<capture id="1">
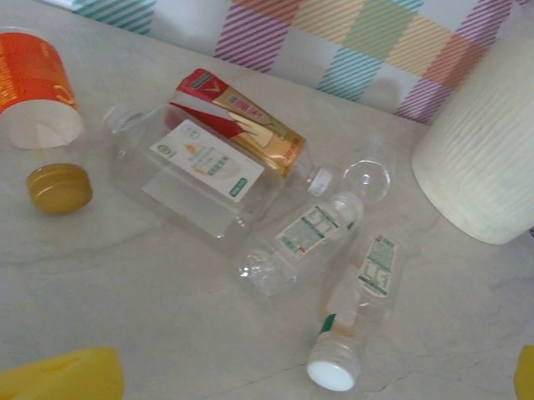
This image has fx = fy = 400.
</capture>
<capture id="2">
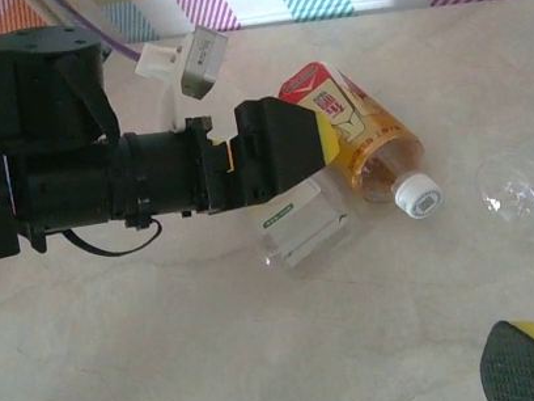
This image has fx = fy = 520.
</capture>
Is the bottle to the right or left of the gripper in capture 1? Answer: Right
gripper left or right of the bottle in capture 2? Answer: Left
